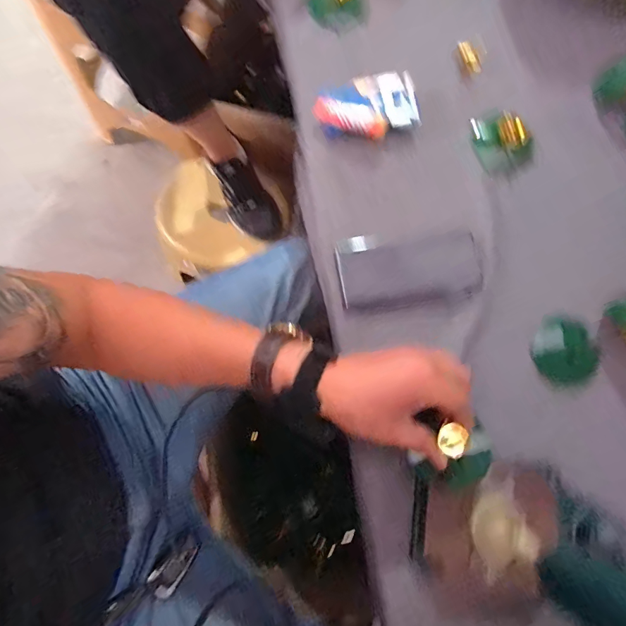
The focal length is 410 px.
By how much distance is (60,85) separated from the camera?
1.097 m

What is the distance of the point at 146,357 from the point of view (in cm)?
37.6

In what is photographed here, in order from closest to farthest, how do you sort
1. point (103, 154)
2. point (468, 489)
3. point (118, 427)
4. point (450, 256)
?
1. point (468, 489)
2. point (450, 256)
3. point (118, 427)
4. point (103, 154)

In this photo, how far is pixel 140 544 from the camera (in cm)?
49.9

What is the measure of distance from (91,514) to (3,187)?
1278mm

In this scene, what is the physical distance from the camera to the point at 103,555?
483mm

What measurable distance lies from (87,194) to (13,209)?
28.6 cm

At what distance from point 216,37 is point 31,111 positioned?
2.074 ft

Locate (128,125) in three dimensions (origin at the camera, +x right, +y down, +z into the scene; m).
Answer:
(-0.503, -0.513, 1.129)

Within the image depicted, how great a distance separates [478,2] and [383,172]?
0.919 feet

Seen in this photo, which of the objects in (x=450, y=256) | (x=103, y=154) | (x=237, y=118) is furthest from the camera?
(x=103, y=154)

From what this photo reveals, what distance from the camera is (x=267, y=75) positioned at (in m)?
1.054

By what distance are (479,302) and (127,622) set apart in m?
0.538

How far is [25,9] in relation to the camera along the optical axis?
0.920 m

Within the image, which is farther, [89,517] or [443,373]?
[89,517]

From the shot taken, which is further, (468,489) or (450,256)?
(450,256)

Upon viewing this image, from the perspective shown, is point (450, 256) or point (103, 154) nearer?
point (450, 256)

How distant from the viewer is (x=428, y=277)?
45.9 cm

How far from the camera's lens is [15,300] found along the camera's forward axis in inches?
11.49

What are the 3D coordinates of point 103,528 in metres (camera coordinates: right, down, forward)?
(-0.250, 0.257, 0.493)

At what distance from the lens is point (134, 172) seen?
4.154 ft

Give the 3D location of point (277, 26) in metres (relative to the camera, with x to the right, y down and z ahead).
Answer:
(-0.048, -0.384, 0.554)

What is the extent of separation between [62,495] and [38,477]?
3.4 centimetres
